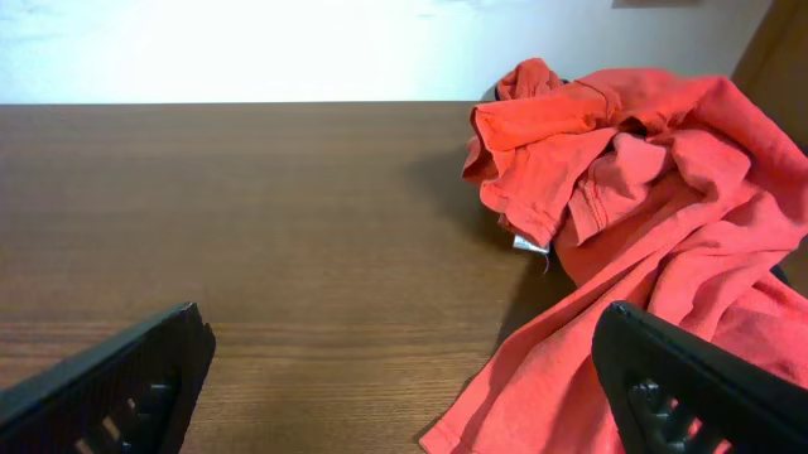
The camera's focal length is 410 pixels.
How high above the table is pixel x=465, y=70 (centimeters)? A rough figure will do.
Measured up from the table, pixel x=465, y=70 is at 5 cm.
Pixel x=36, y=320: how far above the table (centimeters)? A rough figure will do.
Measured up from the table, pixel x=36, y=320 is at 0 cm.
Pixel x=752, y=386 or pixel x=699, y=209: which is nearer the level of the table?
The one that's lower is pixel x=699, y=209.
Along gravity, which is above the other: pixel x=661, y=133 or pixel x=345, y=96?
The one that's higher is pixel x=661, y=133.
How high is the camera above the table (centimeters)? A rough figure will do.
The lens's height over the table is 24 cm.
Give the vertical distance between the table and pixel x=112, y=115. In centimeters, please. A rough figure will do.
Pixel x=112, y=115 is 0 cm above the table.
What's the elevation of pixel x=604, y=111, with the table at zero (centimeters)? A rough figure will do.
Pixel x=604, y=111 is 11 cm above the table.
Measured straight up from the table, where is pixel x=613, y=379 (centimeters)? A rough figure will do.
Measured up from the table, pixel x=613, y=379 is at 16 cm.
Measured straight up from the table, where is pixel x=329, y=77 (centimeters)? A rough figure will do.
Pixel x=329, y=77 is 4 cm above the table.
